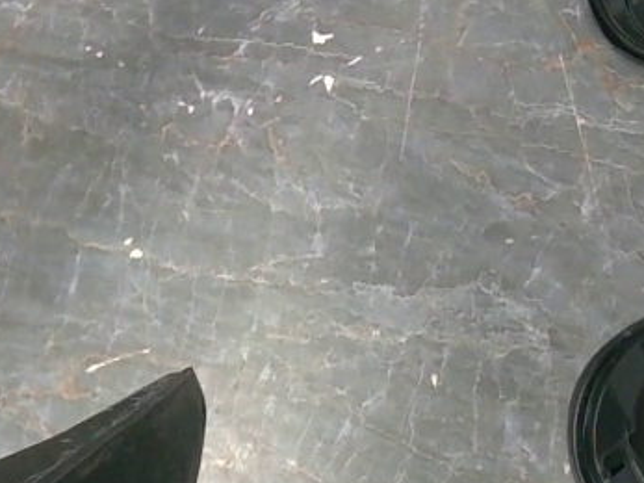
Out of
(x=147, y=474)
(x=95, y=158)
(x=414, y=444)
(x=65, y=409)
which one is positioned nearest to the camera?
(x=147, y=474)

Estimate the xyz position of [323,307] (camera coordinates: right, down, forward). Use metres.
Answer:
(0.002, 0.032, 0.391)

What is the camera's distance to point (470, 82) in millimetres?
399

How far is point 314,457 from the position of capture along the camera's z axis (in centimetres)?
37.5

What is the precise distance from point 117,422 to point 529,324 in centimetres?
27.8

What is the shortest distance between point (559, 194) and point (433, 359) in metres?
0.10

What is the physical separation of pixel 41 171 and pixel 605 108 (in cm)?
28.9

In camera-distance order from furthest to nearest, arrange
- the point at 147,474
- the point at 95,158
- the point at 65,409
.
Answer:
the point at 95,158, the point at 65,409, the point at 147,474

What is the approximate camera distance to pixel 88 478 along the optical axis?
10.4 cm

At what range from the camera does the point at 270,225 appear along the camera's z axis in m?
0.41

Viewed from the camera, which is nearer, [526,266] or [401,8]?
[526,266]

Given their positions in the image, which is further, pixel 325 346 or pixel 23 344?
pixel 23 344

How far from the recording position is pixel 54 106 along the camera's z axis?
44.8cm

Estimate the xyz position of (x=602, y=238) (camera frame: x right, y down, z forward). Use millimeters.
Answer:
(133, -2, 367)

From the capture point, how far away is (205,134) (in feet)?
1.40

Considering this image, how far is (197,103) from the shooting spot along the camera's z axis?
0.43 metres

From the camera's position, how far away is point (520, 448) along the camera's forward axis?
354 millimetres

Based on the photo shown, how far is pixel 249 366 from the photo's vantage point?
1.287 feet

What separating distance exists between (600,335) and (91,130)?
278 mm

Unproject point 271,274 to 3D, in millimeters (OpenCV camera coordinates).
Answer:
(-23, 16, 400)

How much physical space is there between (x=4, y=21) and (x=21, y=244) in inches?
4.91

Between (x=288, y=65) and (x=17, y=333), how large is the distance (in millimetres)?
191

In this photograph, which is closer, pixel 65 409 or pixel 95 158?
pixel 65 409
